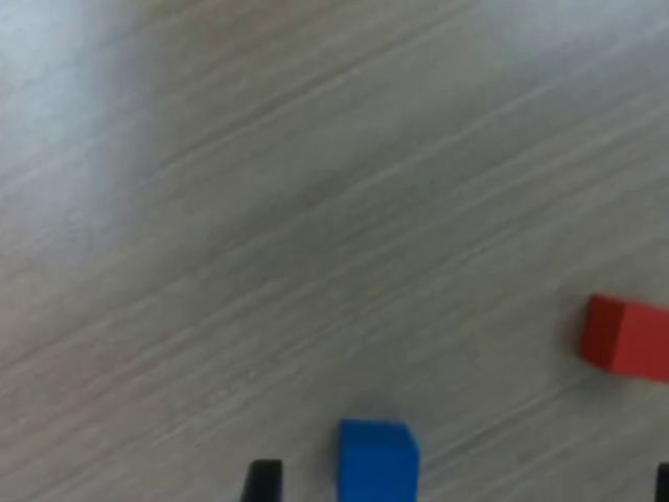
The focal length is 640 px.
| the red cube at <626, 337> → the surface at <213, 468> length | 15 cm |
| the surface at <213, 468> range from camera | 24 cm |
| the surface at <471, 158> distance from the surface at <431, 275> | 5 cm |
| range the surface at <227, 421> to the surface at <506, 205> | 13 cm |
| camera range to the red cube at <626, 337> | 22 cm |
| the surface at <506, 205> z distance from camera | 24 cm |
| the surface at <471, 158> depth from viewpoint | 24 cm |
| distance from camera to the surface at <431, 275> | 24 cm |
